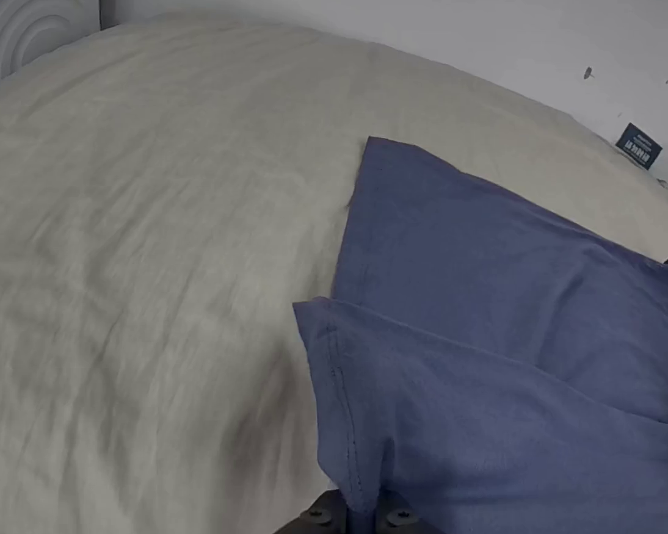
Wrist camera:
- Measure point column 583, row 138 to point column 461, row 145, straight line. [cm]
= 60.5
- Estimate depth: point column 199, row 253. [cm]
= 22.3
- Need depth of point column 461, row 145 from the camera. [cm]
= 41.4
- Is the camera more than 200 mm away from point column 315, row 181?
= yes
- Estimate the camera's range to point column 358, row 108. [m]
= 0.416
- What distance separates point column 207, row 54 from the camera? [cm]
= 52.5
